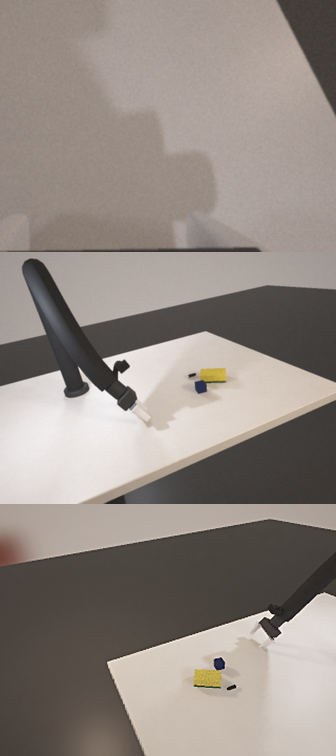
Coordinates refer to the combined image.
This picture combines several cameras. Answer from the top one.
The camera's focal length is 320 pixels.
Need depth of point 133,104 from the camera. Round it. Tell me briefly. Around 19 cm.
Which of point 140,170 and point 39,219 is the camera farther from? Tell me briefly. Point 140,170, it's more distant.
What is the Euclidean distance between point 39,219 and point 17,91? Round it. Tell me briefly. ~7 cm
what depth is point 173,81 at
Round it. Tell me briefly. Roughly 21 cm.
Say how far point 133,104 is from point 173,81. Round it. Tell me briefly. They're about 3 cm apart.
From the camera, how far is point 17,91? Round it. Tell me briefly. I'd say 16 cm.
